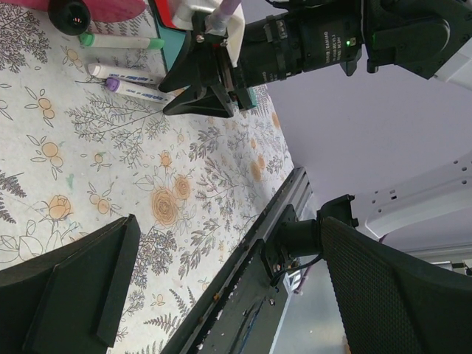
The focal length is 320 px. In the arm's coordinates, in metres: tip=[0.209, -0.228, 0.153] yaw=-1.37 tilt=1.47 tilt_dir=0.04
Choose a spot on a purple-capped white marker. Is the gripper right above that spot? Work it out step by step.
Purple-capped white marker: pixel (119, 86)
Spot straight below the gripper: (48, 261)
Gap right in the image ≈ 0.013 m
Gap up in the image ≈ 0.169 m
Image right, in the arm's axes = (cos(yaw), sin(yaw)) = (cos(-1.37), sin(-1.37)) = (0.199, -0.980)
Image up, in the arm's axes = (-sin(yaw), cos(yaw)) = (0.980, 0.199)
Move = gap right * image right + gap up * image up = 0.013 * (0.199, -0.980) + 0.169 * (0.980, 0.199) = (0.168, 0.021) m
Target = tip + move = (0.209, -0.228) + (0.168, 0.021) = (0.377, -0.207) m
Distance to move = sqrt(0.168^2 + 0.021^2) = 0.169 m
Lined up (within 0.02 m)? 0.169 >= 0.02, so no
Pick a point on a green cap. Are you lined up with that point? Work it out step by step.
Green cap: pixel (155, 44)
Spot straight below the gripper: (48, 261)
Gap right in the image ≈ 0.045 m
Gap up in the image ≈ 0.266 m
Image right, in the arm's axes = (cos(yaw), sin(yaw)) = (cos(-1.37), sin(-1.37)) = (0.199, -0.980)
Image up, in the arm's axes = (-sin(yaw), cos(yaw)) = (0.980, 0.199)
Move = gap right * image right + gap up * image up = 0.045 * (0.199, -0.980) + 0.266 * (0.980, 0.199) = (0.270, 0.009) m
Target = tip + move = (0.209, -0.228) + (0.270, 0.009) = (0.479, -0.219) m
Distance to move = sqrt(0.270^2 + 0.009^2) = 0.270 m
Lined up (within 0.02 m)? 0.270 >= 0.02, so no
